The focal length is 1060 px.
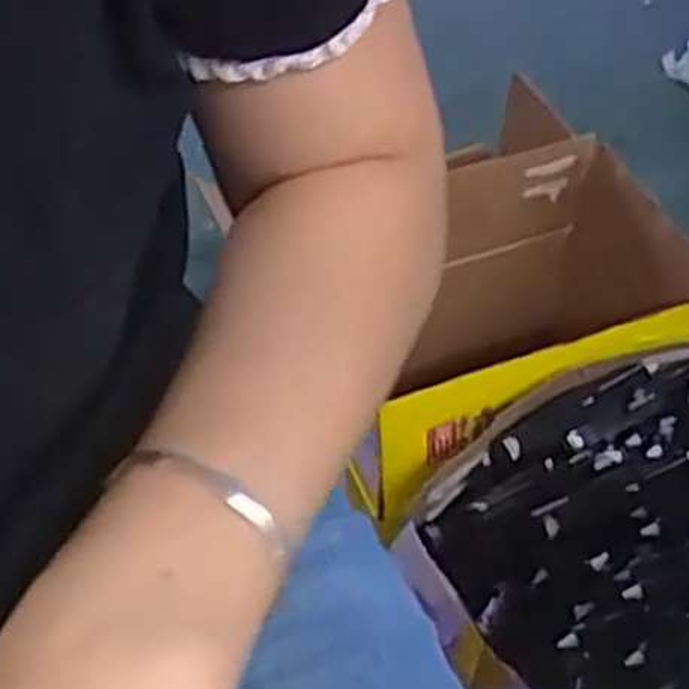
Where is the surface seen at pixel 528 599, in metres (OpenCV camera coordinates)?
(0.111, 0.154, 0.622)

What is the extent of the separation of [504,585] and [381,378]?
35.7cm

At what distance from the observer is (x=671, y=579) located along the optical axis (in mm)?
627

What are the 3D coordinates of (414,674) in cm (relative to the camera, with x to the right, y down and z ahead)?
(2.5, 11.7, 36.9)

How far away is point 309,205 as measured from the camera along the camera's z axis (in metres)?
0.314

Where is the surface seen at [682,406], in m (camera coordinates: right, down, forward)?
(0.234, 0.044, 0.715)

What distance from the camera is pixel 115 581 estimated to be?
9.27 inches

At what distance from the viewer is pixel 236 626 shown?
0.240 m

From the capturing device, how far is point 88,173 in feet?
0.761

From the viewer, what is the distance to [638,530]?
0.650m

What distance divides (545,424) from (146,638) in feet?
1.685

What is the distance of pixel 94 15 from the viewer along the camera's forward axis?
220 mm

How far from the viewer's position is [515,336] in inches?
42.80

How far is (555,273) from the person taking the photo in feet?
3.426
